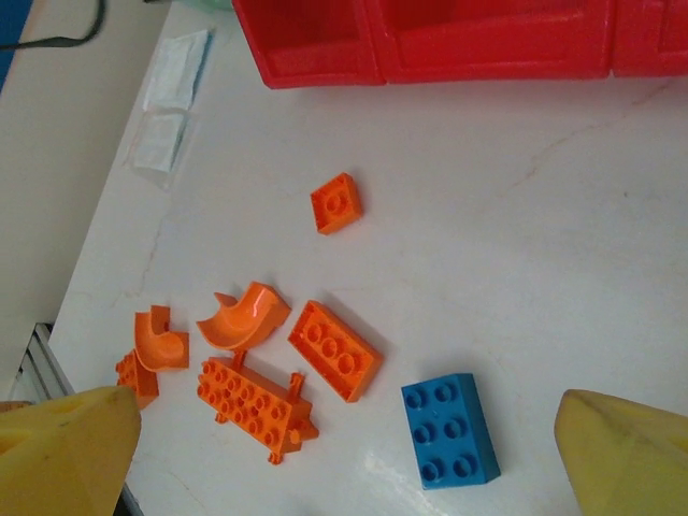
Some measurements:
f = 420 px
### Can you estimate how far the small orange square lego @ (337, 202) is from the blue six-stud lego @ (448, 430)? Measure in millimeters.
157 mm

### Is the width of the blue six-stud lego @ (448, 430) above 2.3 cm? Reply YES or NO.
YES

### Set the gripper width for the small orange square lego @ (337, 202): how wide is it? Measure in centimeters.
3.4 cm

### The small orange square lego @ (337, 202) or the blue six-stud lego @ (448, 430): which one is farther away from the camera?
The small orange square lego

